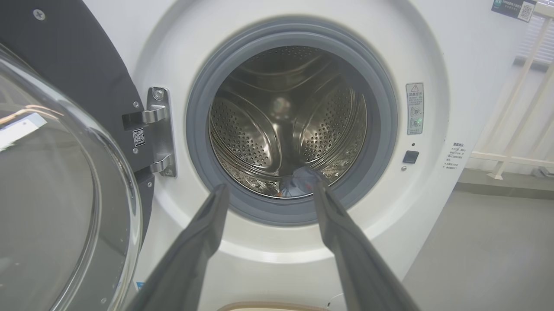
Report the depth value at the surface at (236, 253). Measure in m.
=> 0.399 m
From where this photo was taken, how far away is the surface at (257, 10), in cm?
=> 24.9 cm
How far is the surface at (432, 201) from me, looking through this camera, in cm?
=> 36.5 cm
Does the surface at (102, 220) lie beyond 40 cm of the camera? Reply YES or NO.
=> NO
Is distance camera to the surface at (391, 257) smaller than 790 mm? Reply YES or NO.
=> YES
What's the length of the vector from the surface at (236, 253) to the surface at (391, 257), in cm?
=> 31.1 cm
